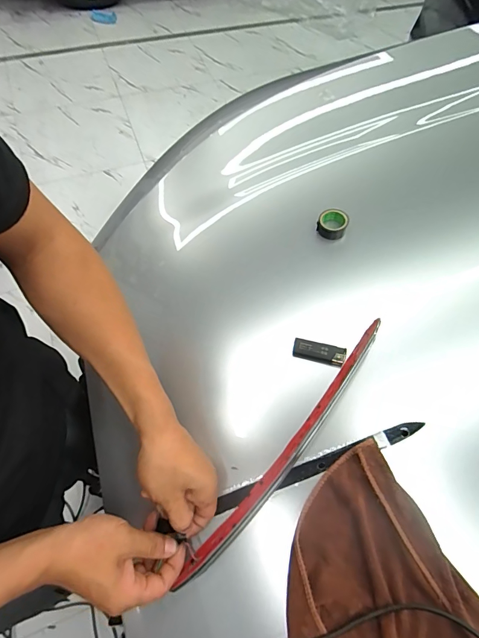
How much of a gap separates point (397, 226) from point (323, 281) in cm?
49.3

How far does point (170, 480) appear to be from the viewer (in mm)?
375

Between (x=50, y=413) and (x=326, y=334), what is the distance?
169.9 cm

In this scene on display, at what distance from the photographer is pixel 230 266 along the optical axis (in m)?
2.133

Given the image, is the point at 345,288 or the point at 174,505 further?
the point at 345,288

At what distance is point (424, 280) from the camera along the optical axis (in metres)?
1.867

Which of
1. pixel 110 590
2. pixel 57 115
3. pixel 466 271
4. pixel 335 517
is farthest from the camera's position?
pixel 57 115

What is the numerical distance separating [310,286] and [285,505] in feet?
4.361

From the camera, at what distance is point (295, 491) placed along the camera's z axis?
89.6cm

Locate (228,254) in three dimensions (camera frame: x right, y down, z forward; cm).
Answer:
(-6.4, -38.0, 214.6)

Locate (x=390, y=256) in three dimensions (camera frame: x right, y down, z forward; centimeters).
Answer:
(80.1, -33.3, 193.8)

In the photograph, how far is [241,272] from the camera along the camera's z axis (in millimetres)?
2123

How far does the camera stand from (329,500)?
415 mm

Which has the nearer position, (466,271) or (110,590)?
(110,590)

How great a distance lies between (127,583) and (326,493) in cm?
22.2

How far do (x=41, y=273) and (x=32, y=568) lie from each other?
267mm

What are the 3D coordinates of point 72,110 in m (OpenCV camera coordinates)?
(-0.977, -1.229, 2.134)

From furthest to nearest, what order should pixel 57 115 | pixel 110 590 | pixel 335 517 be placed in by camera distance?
pixel 57 115 > pixel 335 517 > pixel 110 590

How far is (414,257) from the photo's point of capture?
6.325 feet

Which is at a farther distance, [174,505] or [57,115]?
[57,115]

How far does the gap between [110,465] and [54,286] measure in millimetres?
269

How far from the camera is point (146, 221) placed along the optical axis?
1416 mm

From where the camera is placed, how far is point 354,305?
6.365 feet
